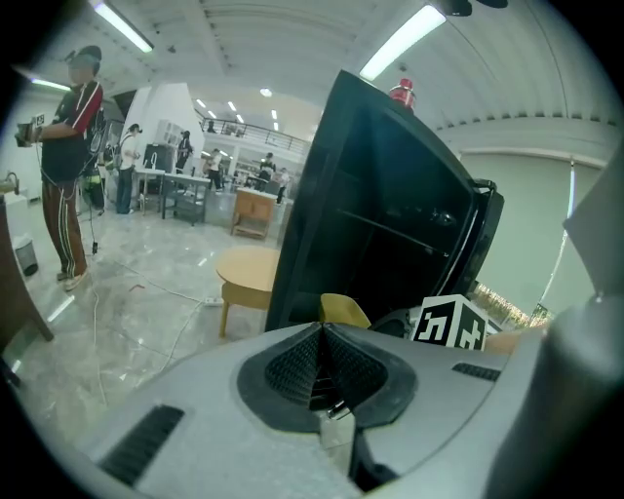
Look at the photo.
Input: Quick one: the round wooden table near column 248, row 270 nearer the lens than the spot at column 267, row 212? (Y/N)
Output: Y.
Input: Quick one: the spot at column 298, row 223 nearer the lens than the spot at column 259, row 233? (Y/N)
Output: Y.
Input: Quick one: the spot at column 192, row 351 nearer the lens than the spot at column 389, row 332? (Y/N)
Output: N.
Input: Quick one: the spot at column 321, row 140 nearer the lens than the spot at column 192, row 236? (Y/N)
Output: Y.
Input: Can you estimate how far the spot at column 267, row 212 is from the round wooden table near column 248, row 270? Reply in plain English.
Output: Around 161.4 cm, point to point.
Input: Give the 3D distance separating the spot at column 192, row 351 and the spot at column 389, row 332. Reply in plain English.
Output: I'd say 96.9 cm.
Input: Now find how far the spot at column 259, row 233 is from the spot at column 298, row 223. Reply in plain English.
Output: Roughly 228.0 cm in a straight line.
